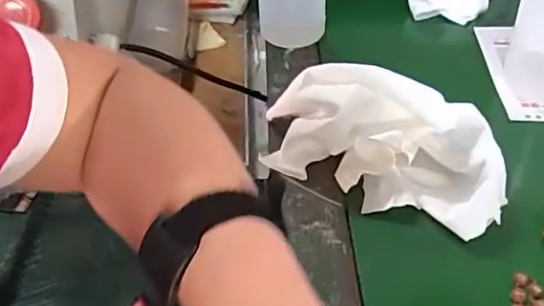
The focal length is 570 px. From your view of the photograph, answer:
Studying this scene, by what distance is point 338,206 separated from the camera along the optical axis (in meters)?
0.379

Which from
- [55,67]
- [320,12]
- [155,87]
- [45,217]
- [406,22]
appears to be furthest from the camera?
[45,217]

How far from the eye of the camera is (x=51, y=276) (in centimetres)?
130.0

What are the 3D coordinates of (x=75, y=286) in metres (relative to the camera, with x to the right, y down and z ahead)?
(-0.439, 0.299, 1.279)

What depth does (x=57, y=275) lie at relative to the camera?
1301mm

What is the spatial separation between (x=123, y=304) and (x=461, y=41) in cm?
93.2

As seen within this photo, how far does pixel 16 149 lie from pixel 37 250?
3.898 feet

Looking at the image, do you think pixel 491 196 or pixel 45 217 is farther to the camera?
pixel 45 217

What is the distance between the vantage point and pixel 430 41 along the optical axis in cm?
60.1

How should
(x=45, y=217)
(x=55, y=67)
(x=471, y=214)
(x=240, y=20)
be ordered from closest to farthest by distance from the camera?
(x=55, y=67)
(x=471, y=214)
(x=240, y=20)
(x=45, y=217)

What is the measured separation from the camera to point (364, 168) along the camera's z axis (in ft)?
1.292

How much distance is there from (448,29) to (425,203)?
28.0 centimetres

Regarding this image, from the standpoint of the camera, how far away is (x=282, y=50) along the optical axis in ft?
1.756

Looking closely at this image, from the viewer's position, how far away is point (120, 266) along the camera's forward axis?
4.196 feet

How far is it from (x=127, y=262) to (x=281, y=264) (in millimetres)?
1134

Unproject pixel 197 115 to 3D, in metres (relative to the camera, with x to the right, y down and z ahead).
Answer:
(-0.039, -0.020, 0.303)

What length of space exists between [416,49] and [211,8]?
289 millimetres

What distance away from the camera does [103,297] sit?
1.250m

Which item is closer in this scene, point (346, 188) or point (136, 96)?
point (136, 96)

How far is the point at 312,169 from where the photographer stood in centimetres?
40.1

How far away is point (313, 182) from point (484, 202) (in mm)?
115

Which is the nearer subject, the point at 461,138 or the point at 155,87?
the point at 155,87

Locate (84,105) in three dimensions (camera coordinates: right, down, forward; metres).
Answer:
(-0.100, -0.025, 0.308)
